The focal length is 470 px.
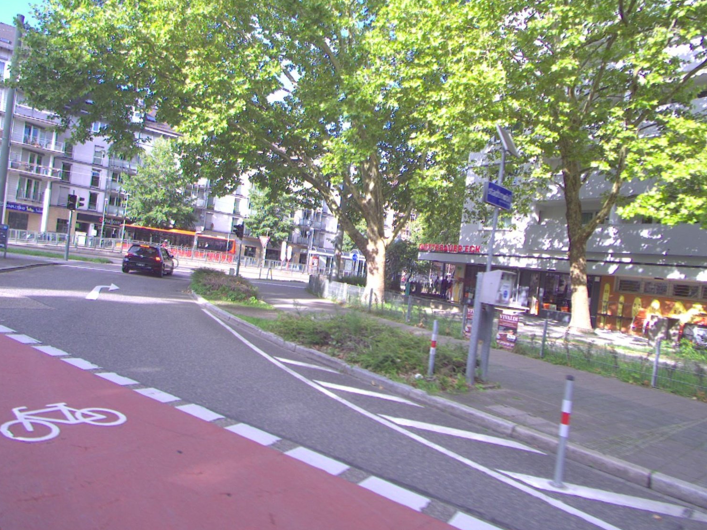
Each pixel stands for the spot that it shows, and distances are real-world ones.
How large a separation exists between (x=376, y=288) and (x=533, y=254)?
11.6 m

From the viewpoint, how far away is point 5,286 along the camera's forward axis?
11.4 metres

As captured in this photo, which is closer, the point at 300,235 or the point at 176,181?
the point at 176,181

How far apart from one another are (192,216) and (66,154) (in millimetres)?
15820

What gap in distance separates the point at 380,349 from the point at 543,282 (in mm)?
22064

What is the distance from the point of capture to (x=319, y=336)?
28.4 feet

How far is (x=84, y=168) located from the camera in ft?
186

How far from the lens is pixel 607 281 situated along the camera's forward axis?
24.0m

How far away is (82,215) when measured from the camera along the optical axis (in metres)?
56.6

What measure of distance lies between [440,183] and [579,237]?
28.4 feet

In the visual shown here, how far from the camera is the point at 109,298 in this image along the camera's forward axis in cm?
1199

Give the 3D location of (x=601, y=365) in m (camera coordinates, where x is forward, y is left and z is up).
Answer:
(10.45, -5.55, -2.18)

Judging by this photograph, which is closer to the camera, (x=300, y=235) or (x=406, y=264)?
(x=406, y=264)

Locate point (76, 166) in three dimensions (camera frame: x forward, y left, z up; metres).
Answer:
(56.13, 33.10, 11.26)

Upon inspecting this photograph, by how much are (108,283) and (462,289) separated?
2228cm

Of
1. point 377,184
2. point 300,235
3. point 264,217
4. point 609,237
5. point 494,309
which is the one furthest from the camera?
point 300,235

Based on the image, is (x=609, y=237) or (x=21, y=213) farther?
(x=21, y=213)

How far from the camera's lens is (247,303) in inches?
608

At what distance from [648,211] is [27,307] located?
44.8 ft

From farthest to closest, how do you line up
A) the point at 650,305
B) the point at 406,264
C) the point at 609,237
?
the point at 406,264, the point at 609,237, the point at 650,305

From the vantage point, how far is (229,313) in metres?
11.9

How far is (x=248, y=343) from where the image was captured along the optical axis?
27.8 feet

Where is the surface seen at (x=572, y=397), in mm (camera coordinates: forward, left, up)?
(7172, -3371, -1967)
